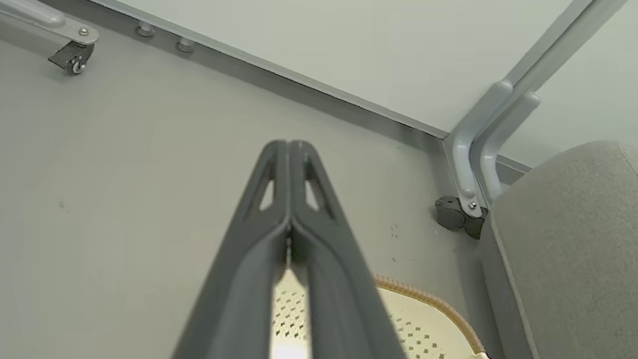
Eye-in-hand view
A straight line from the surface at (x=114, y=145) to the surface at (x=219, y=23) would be 29.7 centimetres long.
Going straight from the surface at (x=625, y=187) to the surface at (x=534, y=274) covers 16.2 centimetres.
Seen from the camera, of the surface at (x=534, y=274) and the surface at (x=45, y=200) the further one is the surface at (x=534, y=274).
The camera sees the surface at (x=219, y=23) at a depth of 76.9 centimetres.
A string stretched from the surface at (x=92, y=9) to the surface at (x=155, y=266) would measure 56.6 centimetres.
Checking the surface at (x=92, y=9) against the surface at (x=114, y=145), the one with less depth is the surface at (x=114, y=145).
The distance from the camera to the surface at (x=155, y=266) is 56.9 centimetres.
